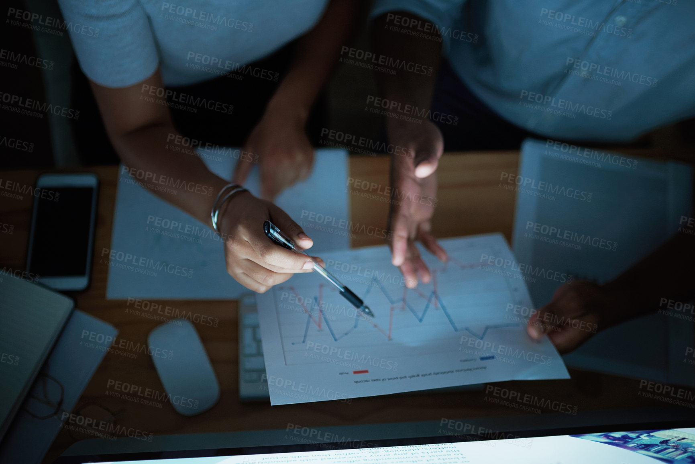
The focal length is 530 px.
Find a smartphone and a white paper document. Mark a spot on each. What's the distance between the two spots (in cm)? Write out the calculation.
Smartphone: at (63, 230), depth ≈ 59.6 cm
White paper document: at (404, 326), depth ≈ 56.1 cm
Difference across the image ≈ 39.0 cm
Depth difference = 59.6 - 56.1 = 3.5 cm
Straight-line distance = √(difference across the image² + depth difference²) = √(39.0² + 3.5²) = 39.2 cm
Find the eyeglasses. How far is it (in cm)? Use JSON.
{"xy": [54, 403], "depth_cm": 52.3}
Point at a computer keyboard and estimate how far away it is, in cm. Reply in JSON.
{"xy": [250, 352], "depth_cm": 55.0}
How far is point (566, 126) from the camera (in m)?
0.732
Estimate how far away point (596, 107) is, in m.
0.698
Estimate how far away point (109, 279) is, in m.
0.584
